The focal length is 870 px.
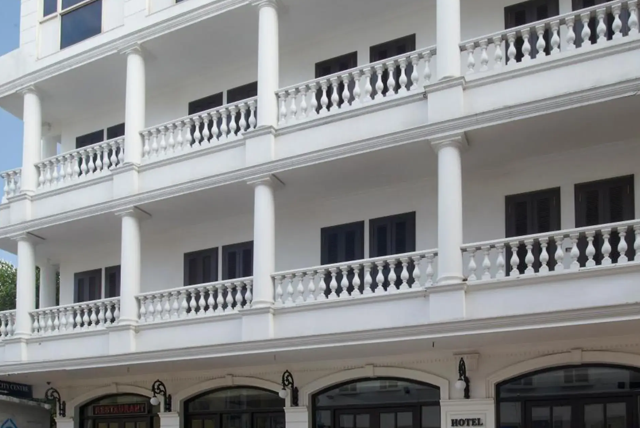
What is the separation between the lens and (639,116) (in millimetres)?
14588

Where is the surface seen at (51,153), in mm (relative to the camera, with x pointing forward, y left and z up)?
(25847, 7773, 1741)

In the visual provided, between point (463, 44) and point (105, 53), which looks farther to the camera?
point (105, 53)

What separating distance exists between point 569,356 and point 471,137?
167 inches

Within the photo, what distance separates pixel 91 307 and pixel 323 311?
677 centimetres

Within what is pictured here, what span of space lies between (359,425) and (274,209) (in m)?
5.10

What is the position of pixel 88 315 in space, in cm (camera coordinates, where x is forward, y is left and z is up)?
(2084, 546, -240)

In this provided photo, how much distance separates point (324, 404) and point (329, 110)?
19.9 feet

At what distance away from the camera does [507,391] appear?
15668mm

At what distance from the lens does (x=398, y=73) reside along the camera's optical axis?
18.6 metres

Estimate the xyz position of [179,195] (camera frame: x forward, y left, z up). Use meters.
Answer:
(19.33, 3.06, 0.40)

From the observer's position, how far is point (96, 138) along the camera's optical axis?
24.3 m

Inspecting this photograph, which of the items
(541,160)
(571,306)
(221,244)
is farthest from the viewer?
(221,244)

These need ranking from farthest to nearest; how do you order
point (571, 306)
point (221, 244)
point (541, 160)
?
point (221, 244)
point (541, 160)
point (571, 306)

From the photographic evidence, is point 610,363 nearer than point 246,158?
Yes

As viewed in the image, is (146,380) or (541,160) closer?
(541,160)

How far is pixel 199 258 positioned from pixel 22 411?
8582mm

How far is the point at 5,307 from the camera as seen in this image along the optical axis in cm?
4089

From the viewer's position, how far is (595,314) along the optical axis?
13446 mm

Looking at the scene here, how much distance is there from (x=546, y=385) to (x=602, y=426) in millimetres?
1173

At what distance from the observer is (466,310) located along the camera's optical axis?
48.8ft

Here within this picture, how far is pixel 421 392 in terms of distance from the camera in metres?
16.7

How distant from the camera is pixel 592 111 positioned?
14436mm
